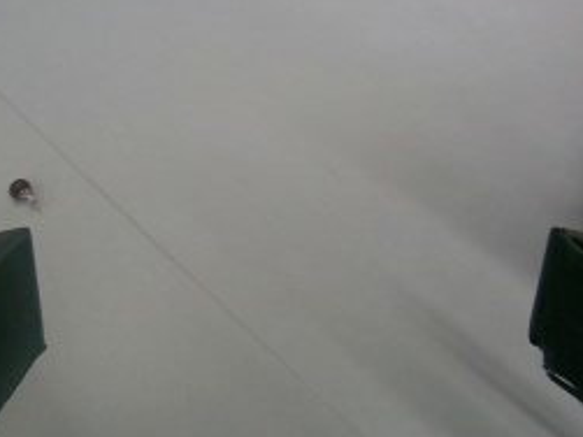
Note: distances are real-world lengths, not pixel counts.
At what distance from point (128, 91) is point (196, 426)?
0.183 m

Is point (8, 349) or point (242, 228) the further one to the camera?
point (242, 228)

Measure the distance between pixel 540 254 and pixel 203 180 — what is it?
161 millimetres

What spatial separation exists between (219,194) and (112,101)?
0.292 ft

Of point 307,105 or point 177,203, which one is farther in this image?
point 307,105

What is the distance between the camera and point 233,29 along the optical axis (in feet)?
0.986

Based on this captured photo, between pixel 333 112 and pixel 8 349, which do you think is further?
pixel 333 112

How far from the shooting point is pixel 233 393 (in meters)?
0.210

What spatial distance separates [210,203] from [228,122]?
0.050m

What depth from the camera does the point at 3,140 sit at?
0.872 feet

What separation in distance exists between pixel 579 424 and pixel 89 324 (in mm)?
206

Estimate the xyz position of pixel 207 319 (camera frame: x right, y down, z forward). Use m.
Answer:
(-0.038, 0.045, 0.224)

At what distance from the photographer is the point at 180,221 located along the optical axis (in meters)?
0.245

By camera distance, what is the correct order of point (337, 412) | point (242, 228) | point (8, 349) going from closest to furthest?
point (8, 349), point (337, 412), point (242, 228)

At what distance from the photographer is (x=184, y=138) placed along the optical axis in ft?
0.873

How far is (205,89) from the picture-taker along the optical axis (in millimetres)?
281

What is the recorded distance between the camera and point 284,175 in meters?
0.256

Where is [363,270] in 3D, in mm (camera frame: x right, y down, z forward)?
(32, 24, 234)

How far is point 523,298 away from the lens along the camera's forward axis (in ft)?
0.753

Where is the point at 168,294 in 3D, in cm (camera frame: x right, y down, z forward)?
(-5.7, 3.5, 22.8)

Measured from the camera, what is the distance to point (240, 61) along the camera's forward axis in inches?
11.38

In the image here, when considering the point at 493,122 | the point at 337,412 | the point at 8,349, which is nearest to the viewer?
the point at 8,349

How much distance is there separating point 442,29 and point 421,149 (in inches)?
3.33
